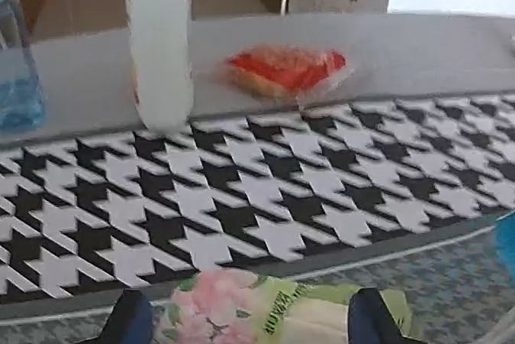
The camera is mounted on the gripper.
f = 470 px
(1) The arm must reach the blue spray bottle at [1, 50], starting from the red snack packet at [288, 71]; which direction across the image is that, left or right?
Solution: left
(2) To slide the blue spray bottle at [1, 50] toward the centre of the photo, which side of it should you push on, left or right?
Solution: left
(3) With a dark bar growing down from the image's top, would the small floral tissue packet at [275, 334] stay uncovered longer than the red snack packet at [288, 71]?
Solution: yes
